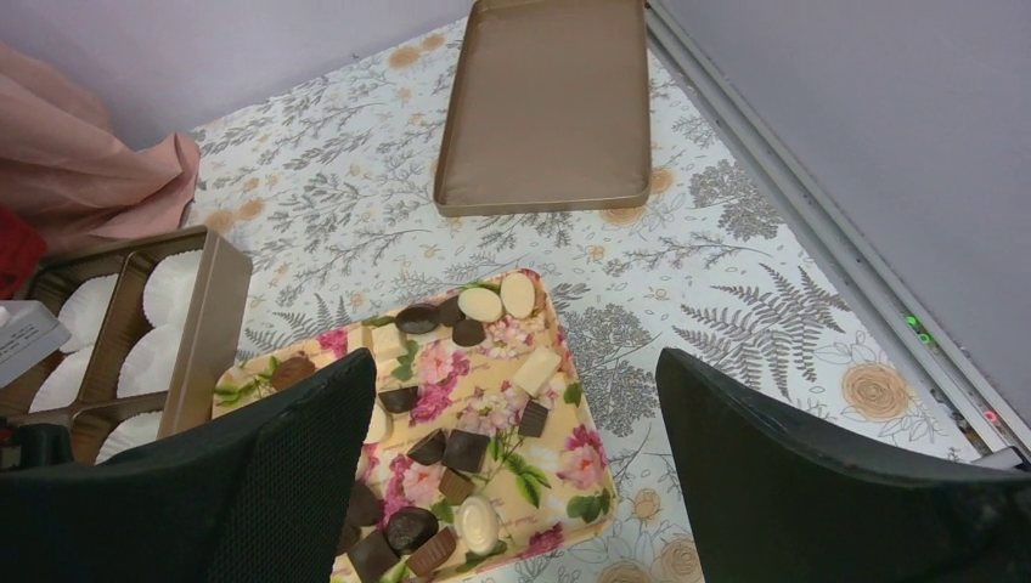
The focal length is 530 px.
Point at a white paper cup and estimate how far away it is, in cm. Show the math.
Location: (80, 315)
Edge pixels: (67, 352), (95, 278)
Apparent span = sqrt((95 - 67)**2 + (352 - 278)**2) = 79 px
True span ~ 7.7 cm
Depth = focal length * true span / apparent span = 530 * 7.7 / 79 = 51.7 cm
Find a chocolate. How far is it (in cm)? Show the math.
Location: (413, 525)
Edge pixels: (389, 543), (431, 512)
Apparent span = sqrt((431 - 389)**2 + (543 - 512)**2) = 52 px
True span ~ 3.3 cm
Depth = focal length * true span / apparent span = 530 * 3.3 / 52 = 33.6 cm
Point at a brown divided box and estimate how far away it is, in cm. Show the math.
Location: (130, 258)
Edge pixels: (99, 450), (150, 237)
Apparent span = sqrt((150 - 99)**2 + (450 - 237)**2) = 219 px
True span ~ 19.8 cm
Depth = focal length * true span / apparent span = 530 * 19.8 / 219 = 47.9 cm
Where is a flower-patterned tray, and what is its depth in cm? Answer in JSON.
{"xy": [546, 476], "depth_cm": 37.0}
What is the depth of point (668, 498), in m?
0.351
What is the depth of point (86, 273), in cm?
52.2
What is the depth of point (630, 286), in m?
0.430
